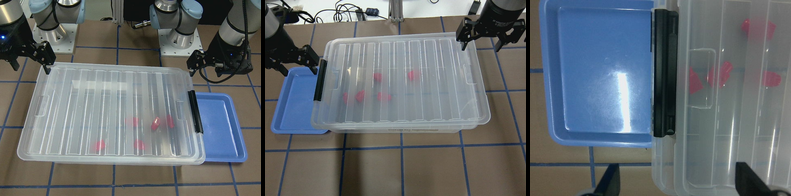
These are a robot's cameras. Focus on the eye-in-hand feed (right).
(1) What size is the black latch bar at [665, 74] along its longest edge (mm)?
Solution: 180
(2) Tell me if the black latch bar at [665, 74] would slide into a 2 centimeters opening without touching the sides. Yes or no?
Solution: No.
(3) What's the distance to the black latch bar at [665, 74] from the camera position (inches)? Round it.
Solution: 11
